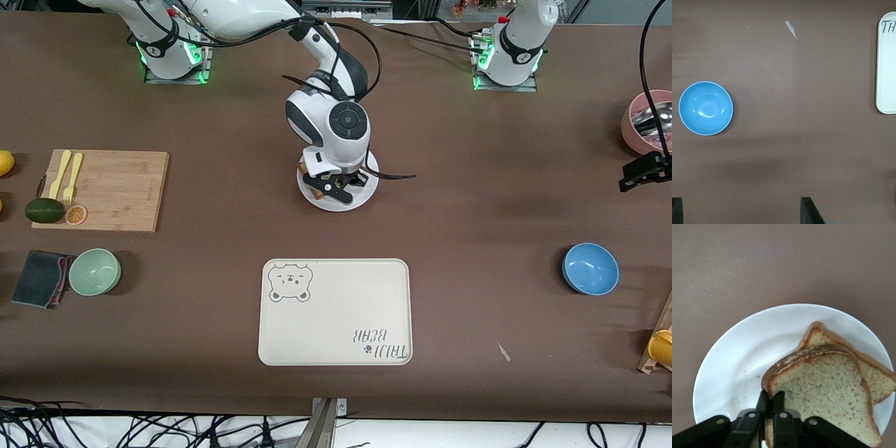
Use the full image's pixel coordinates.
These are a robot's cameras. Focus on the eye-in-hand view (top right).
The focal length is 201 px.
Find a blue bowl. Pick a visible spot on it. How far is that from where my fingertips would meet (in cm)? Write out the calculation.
Where the fingertips would meet: at (742, 201), depth: about 16.4 cm
Blue bowl: at (705, 108), depth: about 52.9 cm
Forward = object depth - fingertip depth = 52.9 - 16.4 = 36.5 cm
Right of the fingertips: about -11.9 cm
Down from the fingertips: about -10.9 cm
Distance = sqrt(forward^2 + right^2 + down^2) = sqrt(36.5^2 + (-11.9)^2 + (-10.9)^2) = 39.9 cm
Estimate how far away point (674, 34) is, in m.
0.517
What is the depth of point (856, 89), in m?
0.544
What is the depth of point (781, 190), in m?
0.576
